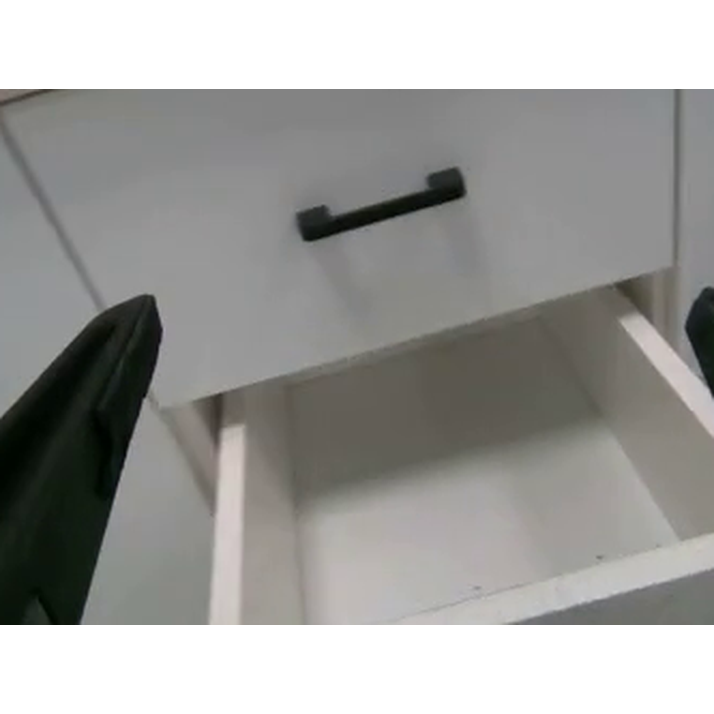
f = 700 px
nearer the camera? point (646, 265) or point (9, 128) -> point (9, 128)
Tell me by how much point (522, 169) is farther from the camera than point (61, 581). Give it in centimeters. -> 34.3 cm
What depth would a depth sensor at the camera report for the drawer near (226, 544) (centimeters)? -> 43.6 cm
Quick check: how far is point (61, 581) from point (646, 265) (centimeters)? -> 46.6 cm
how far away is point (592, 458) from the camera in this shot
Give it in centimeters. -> 59.7 cm
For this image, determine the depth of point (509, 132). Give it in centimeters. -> 41.9 cm
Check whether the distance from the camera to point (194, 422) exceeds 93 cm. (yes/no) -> no
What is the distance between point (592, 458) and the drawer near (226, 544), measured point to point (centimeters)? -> 32.8 cm
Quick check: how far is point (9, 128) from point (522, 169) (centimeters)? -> 29.5 cm
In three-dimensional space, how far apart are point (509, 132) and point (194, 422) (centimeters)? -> 29.0 cm
